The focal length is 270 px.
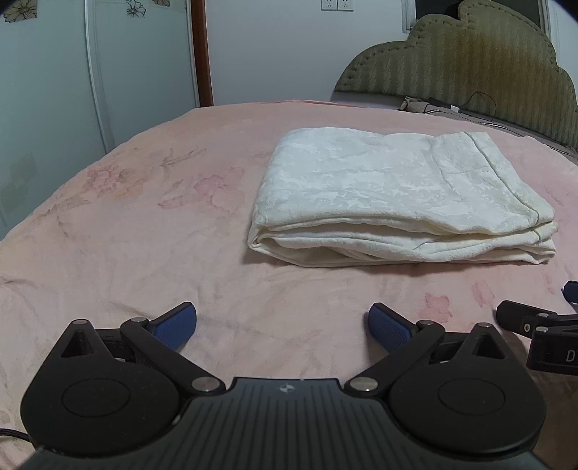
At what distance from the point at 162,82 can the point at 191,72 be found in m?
0.33

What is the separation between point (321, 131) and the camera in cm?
30.1

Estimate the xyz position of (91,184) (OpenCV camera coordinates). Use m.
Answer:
(-0.261, -0.079, 0.287)

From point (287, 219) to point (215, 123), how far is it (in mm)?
426

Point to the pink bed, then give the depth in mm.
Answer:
(126, 224), 215 mm

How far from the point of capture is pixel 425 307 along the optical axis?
0.14 m

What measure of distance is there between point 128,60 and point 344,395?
1.24 metres

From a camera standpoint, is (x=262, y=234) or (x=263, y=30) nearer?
(x=262, y=234)

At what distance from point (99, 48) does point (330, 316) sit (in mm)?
1103

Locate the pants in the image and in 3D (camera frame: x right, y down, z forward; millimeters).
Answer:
[397, 188], at (98, -49, 218)

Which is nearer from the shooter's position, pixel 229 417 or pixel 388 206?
pixel 229 417

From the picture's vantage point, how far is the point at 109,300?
14.5cm

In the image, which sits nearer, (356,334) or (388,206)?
(356,334)

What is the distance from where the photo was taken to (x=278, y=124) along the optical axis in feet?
1.54

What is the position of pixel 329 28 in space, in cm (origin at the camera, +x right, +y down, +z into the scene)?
(24.3, -119.0, 111.9)

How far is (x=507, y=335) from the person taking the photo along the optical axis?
11.8 cm

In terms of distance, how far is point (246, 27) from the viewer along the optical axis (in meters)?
1.18

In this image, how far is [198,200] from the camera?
0.805 feet

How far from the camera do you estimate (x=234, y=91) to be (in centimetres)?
144.2
